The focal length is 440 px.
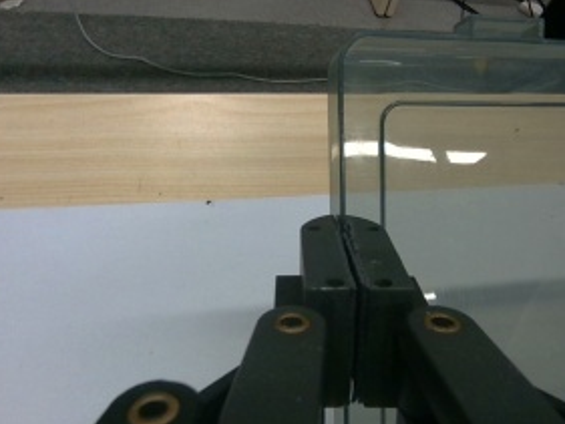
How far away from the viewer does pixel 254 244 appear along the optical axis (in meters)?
0.27

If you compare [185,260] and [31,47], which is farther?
[31,47]

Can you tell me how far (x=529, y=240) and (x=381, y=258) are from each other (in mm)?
121

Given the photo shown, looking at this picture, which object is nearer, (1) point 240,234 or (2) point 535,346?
(2) point 535,346

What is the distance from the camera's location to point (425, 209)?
6.92 inches

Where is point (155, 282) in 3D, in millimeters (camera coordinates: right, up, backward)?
(-80, -45, -281)

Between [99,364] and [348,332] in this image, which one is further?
[99,364]

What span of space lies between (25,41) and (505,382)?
139.0 centimetres

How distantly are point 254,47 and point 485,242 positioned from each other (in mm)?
1362

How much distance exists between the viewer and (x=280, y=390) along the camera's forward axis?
56 millimetres

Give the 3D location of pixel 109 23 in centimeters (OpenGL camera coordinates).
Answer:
(-49.2, 53.9, -127.9)

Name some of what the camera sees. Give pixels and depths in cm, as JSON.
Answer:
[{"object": "lid", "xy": [529, 183], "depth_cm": 17.8}]

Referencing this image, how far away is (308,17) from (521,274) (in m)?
1.40

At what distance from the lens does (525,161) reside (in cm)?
17.9

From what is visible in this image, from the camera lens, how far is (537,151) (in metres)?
0.18

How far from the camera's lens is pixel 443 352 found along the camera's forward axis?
0.06 meters

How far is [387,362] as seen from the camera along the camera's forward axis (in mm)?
77

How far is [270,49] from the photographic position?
1.41 meters
